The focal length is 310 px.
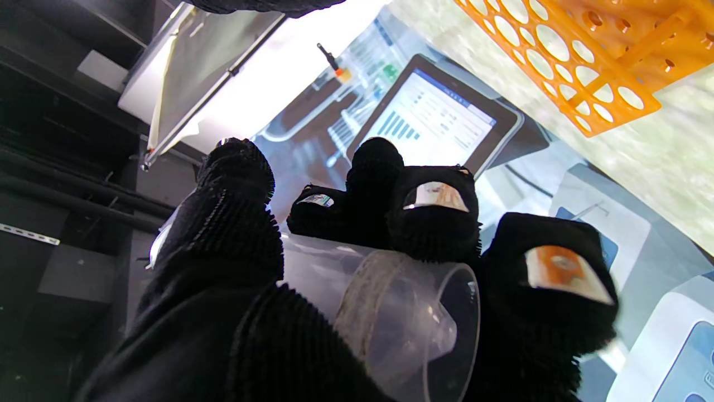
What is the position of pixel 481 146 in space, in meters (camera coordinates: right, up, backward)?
(0.293, 0.122, -0.697)

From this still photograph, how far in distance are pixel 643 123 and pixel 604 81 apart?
14.8 cm

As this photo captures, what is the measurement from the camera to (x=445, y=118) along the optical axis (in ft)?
2.555

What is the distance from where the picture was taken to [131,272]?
206.3cm

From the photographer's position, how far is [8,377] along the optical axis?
1672 mm

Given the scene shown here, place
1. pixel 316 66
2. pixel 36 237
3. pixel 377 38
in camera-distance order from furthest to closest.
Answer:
pixel 36 237 > pixel 316 66 > pixel 377 38

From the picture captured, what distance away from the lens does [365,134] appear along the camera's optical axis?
0.902 meters

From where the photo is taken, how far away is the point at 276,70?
134.8 centimetres

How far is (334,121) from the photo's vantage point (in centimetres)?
99.4

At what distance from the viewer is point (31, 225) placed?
1.915 m

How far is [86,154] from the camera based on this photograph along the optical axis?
8.937ft

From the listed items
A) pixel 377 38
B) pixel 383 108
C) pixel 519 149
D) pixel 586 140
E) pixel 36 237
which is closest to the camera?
pixel 586 140

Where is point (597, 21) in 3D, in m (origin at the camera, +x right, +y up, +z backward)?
(0.175, 0.127, -0.215)

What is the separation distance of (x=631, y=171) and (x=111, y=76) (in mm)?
4051

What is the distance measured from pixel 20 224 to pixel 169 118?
127.8cm

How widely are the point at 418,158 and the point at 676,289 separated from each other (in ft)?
1.671

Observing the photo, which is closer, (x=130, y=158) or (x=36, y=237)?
(x=36, y=237)

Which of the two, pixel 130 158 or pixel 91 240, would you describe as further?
pixel 130 158

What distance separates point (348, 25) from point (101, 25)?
12.257 feet

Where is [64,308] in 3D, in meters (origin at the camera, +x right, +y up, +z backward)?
(-1.761, -0.661, -1.829)

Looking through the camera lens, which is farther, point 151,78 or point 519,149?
point 151,78

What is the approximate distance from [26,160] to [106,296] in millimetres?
1068

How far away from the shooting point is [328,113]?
1.033 metres
